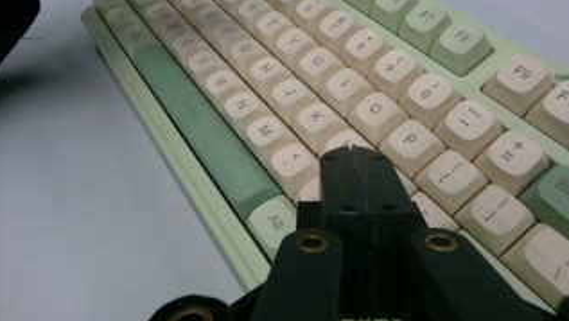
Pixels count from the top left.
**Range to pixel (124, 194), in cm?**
about 19.5 cm

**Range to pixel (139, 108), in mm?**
about 195 mm

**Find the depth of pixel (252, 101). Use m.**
about 0.168 m

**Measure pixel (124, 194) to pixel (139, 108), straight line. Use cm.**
about 4.2 cm

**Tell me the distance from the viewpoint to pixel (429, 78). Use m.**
about 0.145 m

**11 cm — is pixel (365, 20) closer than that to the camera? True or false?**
false

